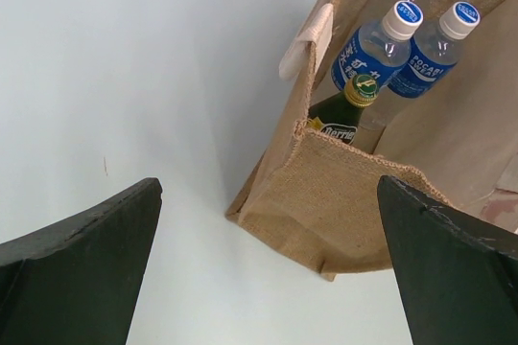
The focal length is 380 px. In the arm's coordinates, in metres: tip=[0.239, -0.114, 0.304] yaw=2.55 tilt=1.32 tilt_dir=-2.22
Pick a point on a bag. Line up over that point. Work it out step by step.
Bag: pixel (475, 143)
Spot straight below the gripper: (212, 265)
Gap right in the picture ≈ 0.219 m
Gap up in the picture ≈ 0.090 m
Picture right, in the arm's axes = (cos(yaw), sin(yaw)) = (cos(2.55), sin(2.55)) = (-0.830, 0.558)
Picture up, in the arm's axes = (-sin(yaw), cos(yaw)) = (-0.558, -0.830)
Move = gap right · picture right + gap up · picture up = 0.219 · (-0.830, 0.558) + 0.090 · (-0.558, -0.830) = (-0.232, 0.048) m
Goal = tip + move = (0.239, -0.114) + (-0.232, 0.048) = (0.007, -0.066) m
Length of the move = √((-0.232)² + 0.048²) = 0.237 m
Lined up before the move (within 0.02 m)? 0.237 ≥ 0.02, so no
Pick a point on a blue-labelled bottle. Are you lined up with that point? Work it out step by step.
Blue-labelled bottle: pixel (377, 50)
Spot straight below the gripper: (212, 265)
Gap right in the picture ≈ 0.134 m
Gap up in the picture ≈ 0.182 m
Picture right, in the arm's axes = (cos(yaw), sin(yaw)) = (cos(2.55), sin(2.55)) = (-0.830, 0.558)
Picture up, in the arm's axes = (-sin(yaw), cos(yaw)) = (-0.558, -0.830)
Move = gap right · picture right + gap up · picture up = 0.134 · (-0.830, 0.558) + 0.182 · (-0.558, -0.830) = (-0.213, -0.076) m
Goal = tip + move = (0.239, -0.114) + (-0.213, -0.076) = (0.026, -0.190) m
Length of the move = √((-0.213)² + (-0.076)²) = 0.226 m
Lined up (within 0.02 m)? 0.226 ≥ 0.02, so no
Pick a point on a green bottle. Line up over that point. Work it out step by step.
Green bottle: pixel (334, 116)
Spot straight below the gripper: (212, 265)
Gap right in the picture ≈ 0.096 m
Gap up in the picture ≈ 0.121 m
Picture right, in the arm's axes = (cos(yaw), sin(yaw)) = (cos(2.55), sin(2.55)) = (-0.830, 0.558)
Picture up, in the arm's axes = (-sin(yaw), cos(yaw)) = (-0.558, -0.830)
Move = gap right · picture right + gap up · picture up = 0.096 · (-0.830, 0.558) + 0.121 · (-0.558, -0.830) = (-0.147, -0.047) m
Goal = tip + move = (0.239, -0.114) + (-0.147, -0.047) = (0.092, -0.161) m
Length of the move = √((-0.147)² + (-0.047)²) = 0.154 m
Lined up before the move (within 0.02 m)? 0.154 ≥ 0.02, so no
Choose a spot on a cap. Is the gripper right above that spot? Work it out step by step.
Cap: pixel (462, 16)
Spot straight below the gripper: (212, 265)
Gap right in the picture ≈ 0.205 m
Gap up in the picture ≈ 0.204 m
Picture right, in the arm's axes = (cos(yaw), sin(yaw)) = (cos(2.55), sin(2.55)) = (-0.830, 0.558)
Picture up, in the arm's axes = (-sin(yaw), cos(yaw)) = (-0.558, -0.830)
Move = gap right · picture right + gap up · picture up = 0.205 · (-0.830, 0.558) + 0.204 · (-0.558, -0.830) = (-0.284, -0.055) m
Goal = tip + move = (0.239, -0.114) + (-0.284, -0.055) = (-0.045, -0.169) m
Length of the move = √((-0.284)² + (-0.055)²) = 0.289 m
Lined up (within 0.02 m)? 0.289 ≥ 0.02, so no
